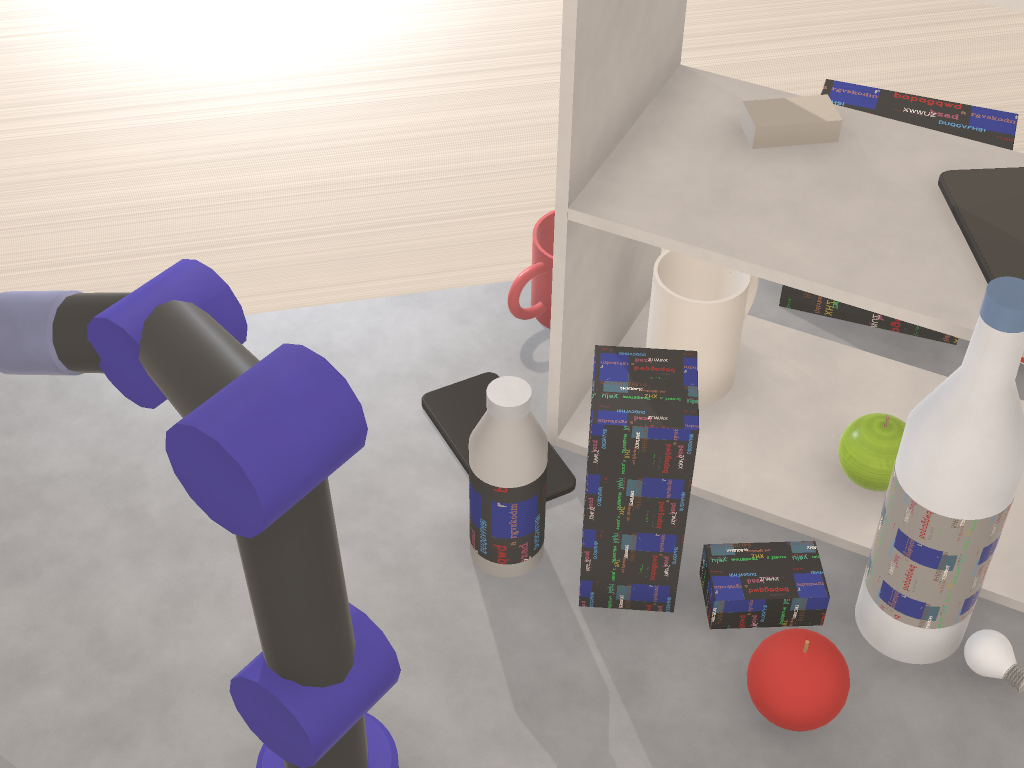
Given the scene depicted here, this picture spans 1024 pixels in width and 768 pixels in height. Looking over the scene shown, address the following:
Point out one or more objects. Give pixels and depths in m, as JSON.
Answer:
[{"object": "bulb", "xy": [993, 657], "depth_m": 0.984}, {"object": "box", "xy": [638, 476], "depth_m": 0.948}]

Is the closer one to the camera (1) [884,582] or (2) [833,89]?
(1) [884,582]

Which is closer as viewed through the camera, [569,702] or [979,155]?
[569,702]

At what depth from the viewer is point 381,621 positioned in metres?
1.034

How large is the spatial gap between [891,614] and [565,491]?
261mm

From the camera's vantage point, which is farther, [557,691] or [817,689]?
[557,691]

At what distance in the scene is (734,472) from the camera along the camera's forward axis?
1129 millimetres

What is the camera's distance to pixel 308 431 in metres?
0.703

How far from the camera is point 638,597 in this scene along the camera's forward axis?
1033 mm

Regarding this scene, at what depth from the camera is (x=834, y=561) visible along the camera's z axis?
42.45 inches

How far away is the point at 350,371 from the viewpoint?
122.1 centimetres

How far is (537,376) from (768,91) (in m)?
0.297

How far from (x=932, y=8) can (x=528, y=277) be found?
0.667m

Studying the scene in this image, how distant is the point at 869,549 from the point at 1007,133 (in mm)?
346

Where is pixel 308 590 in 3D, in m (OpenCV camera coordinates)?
(-0.106, 0.108, 0.766)

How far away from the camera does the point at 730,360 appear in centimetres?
116.5

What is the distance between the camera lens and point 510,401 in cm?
96.6

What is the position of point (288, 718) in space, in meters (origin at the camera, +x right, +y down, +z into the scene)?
(-0.124, 0.185, 0.813)
